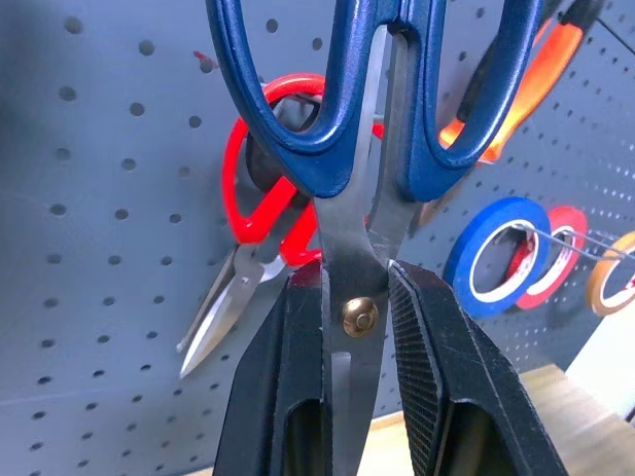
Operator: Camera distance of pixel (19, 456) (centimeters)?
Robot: 24.1 cm
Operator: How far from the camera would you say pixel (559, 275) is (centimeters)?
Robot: 42.0 cm
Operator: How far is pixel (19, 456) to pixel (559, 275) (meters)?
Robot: 0.477 m
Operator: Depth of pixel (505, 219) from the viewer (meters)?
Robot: 0.331 m
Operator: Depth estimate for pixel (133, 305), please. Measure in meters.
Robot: 0.227 m
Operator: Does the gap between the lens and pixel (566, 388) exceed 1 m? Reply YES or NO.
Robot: NO
